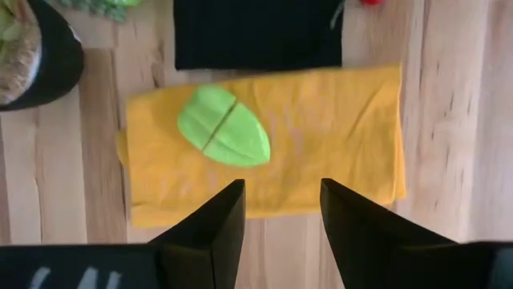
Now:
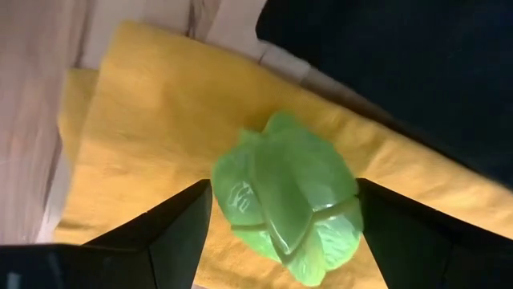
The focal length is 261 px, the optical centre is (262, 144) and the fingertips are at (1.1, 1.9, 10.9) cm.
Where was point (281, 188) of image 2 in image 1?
[205, 113]
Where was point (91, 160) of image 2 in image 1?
[135, 160]
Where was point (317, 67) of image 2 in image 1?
[212, 68]
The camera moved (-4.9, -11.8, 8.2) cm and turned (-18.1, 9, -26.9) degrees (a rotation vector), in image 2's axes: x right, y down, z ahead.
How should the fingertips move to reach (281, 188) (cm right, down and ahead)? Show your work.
In image 1: (205, 113)
Lens distortion: small
With the camera's turn undone = (205, 113) rotated by (18.1, -9, 26.9) degrees = (197, -15)
Parallax in y = -15 − 188 = -203 px
Pixels from centre = -15 − 144 = -159 px
Depth = (focal length × move down − pixels from centre × move ahead) ÷ parallax = (261 × (-11.8) − (-159) × 8.2) ÷ (-203) = (-3079.8 − (-1303.8)) ÷ (-203) = -1776 ÷ (-203) = 8.7 cm
Right of the camera = (x − centre x) × depth ÷ focal length = (281 − 262) × 8.7 ÷ 261 = 0.6 cm
Down from the camera = (y − centre y) × depth ÷ focal length = (188 − 144) × 8.7 ÷ 261 = 1.5 cm
Offset = (right, down, depth) − fingertips = (0.6, 1.5, 8.7) − (1.1, 1.9, 10.9) = (-0.5, -0.4, -2.2) cm
Would the fingertips close on that exact spot? maybe
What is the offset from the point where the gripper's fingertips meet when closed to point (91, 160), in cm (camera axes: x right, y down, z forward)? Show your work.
In image 1: (135, 160)
Lens distortion: small
With the camera's turn undone = (135, 160) rotated by (18.1, -9, 26.9) degrees = (98, -5)
Parallax in y = -5 − 160 = -165 px
Pixels from centre = -5 − 144 = -149 px
Depth = (focal length × move down − pixels from centre × move ahead) ÷ parallax = (261 × (-11.8) − (-149) × 8.2) ÷ (-165) = (-3079.8 − (-1221.8)) ÷ (-165) = -1858 ÷ (-165) = 11.3 cm
Right of the camera = (x − centre x) × depth ÷ focal length = (91 − 262) × 11.3 ÷ 261 = -7.4 cm
Down from the camera = (y − centre y) × depth ÷ focal length = (160 − 144) × 11.3 ÷ 261 = 0.7 cm
Offset = (right, down, depth) − fingertips = (-7.4, 0.7, 11.3) − (1.1, 1.9, 10.9) = (-8.5, -1.2, 0.4) cm
Would the fingertips close on that exact spot? no
